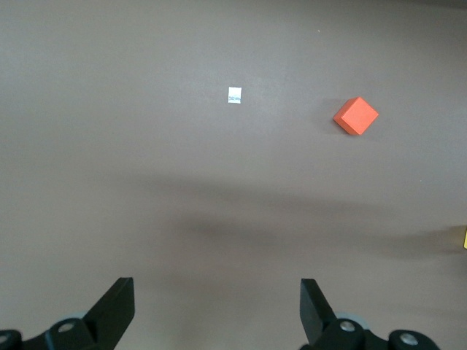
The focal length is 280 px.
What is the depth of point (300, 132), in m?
0.555
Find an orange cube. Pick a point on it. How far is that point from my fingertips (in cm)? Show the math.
Where the fingertips would meet: at (218, 285), depth ≈ 16.4 cm
Orange cube: at (355, 116), depth ≈ 50.2 cm
Ahead = object depth - fingertip depth = 50.2 - 16.4 = 33.8 cm
Right of the fingertips ≈ 22.4 cm
Down from the fingertips ≈ -17.3 cm
Straight-line distance = √(ahead² + right² + down²) = √(33.8² + 22.4² + (-17.3)²) = 44.1 cm
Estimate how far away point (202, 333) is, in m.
0.634
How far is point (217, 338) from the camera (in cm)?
63.6
